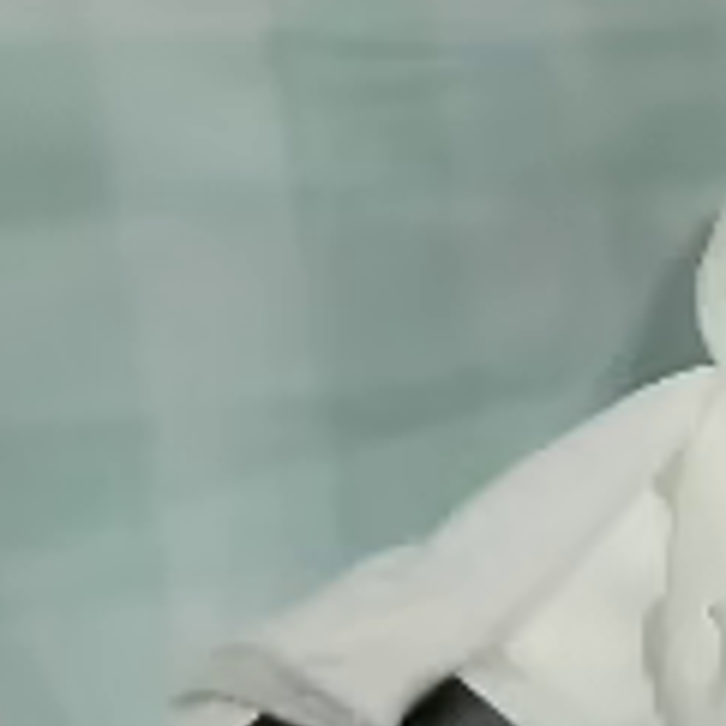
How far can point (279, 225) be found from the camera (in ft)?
1.03

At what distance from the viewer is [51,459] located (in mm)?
289

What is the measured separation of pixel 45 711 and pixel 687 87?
208 millimetres

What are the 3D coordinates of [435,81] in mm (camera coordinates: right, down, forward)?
(16, -64, 331)

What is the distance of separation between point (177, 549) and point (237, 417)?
0.100 ft

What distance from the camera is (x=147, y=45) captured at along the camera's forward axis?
310 mm

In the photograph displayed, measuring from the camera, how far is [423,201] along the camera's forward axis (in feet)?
1.07

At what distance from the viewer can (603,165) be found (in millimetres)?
341

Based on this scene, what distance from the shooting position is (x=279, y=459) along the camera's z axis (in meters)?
0.30

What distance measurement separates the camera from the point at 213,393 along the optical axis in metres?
0.30

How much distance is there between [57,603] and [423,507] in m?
0.08

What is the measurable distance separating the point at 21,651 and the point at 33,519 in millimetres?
26

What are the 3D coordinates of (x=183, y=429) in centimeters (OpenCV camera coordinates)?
(-3.7, 1.4, 29.9)

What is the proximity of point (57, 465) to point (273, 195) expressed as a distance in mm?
74

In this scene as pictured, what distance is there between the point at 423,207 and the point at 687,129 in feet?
0.24

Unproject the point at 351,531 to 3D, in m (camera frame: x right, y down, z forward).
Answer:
(-0.003, 0.036, 0.307)

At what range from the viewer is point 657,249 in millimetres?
342

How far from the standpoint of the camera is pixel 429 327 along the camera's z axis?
12.61 inches
